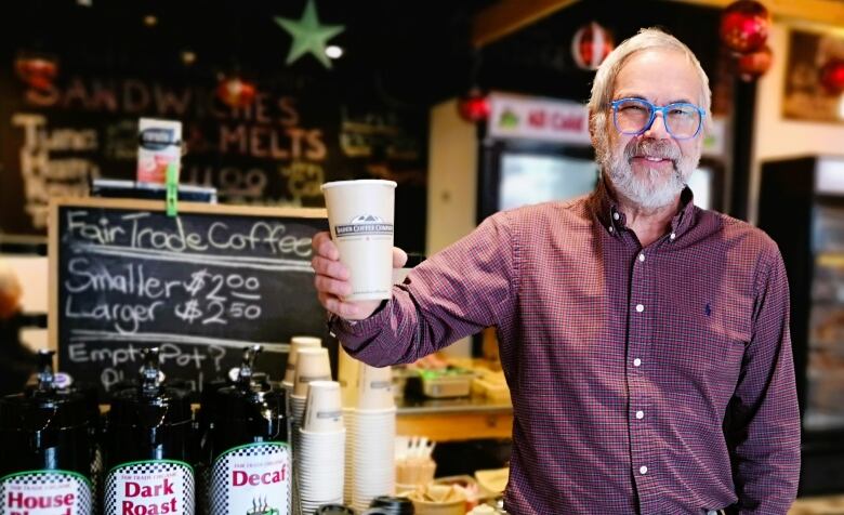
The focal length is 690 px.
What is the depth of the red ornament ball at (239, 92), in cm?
460.2
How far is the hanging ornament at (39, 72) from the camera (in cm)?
438.3
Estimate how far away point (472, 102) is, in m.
4.902
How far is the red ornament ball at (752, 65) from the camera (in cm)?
360.0
